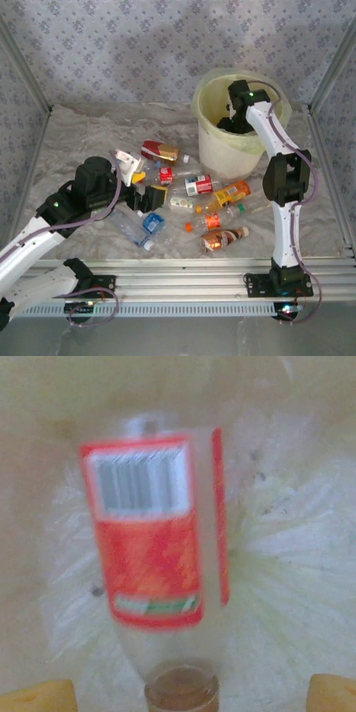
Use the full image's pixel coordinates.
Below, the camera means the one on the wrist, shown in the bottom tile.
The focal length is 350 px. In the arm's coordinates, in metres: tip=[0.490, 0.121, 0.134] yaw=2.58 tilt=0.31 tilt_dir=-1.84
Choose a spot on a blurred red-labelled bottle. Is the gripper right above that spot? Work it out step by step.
Blurred red-labelled bottle: pixel (154, 534)
Going straight down, the gripper lands at: (207, 595)
Gap right in the image ≈ -0.018 m
Gap up in the image ≈ 0.040 m
Image right, in the arm's axes = (cos(yaw), sin(yaw)) = (cos(2.58), sin(2.58)) = (-0.846, 0.533)
Image up, in the arm's axes = (-sin(yaw), cos(yaw)) = (-0.533, -0.846)
Move = gap right · image right + gap up · image up = -0.018 · (-0.846, 0.533) + 0.040 · (-0.533, -0.846) = (-0.006, -0.043) m
Goal = tip + move = (0.490, 0.121) + (-0.006, -0.043) = (0.484, 0.078) m
Length of the move = √((-0.006)² + (-0.043)²) = 0.043 m
Lined up (within 0.02 m)? 0.043 ≥ 0.02, so no
